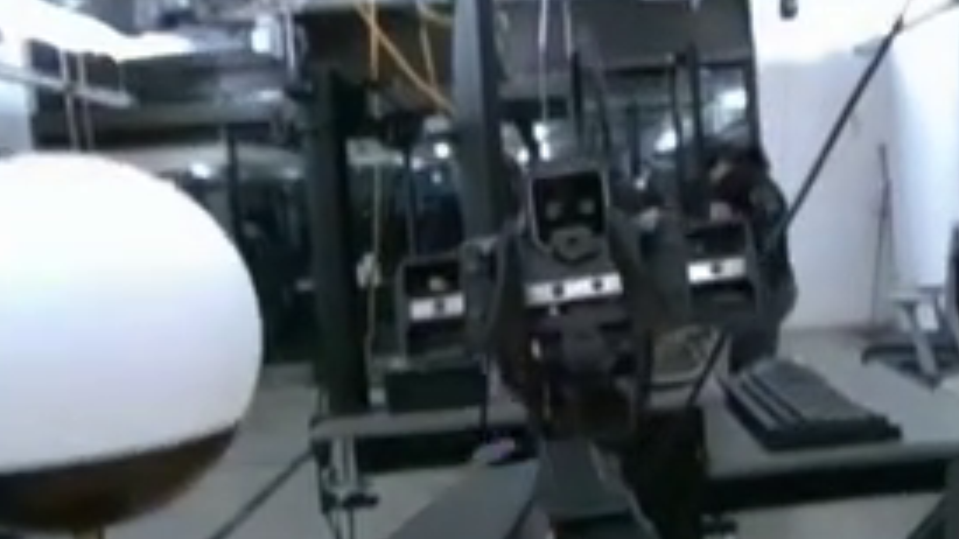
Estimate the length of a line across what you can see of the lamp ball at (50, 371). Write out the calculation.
True size: about 19.0 cm
Endpoints: (50, 155), (50, 530)
Size in the image = 530 - 155 = 375 px
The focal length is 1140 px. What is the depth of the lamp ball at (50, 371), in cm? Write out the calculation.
Distance = focal length * true size / size in the image = 1140 * 19.0 / 375 = 57.8 cm
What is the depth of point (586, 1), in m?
5.28
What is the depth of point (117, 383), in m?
0.54
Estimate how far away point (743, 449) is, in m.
1.32
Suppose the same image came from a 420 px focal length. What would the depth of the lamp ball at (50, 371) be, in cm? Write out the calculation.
Distance = focal length * true size / size in the image = 420 * 19.0 / 375 = 21.3 cm
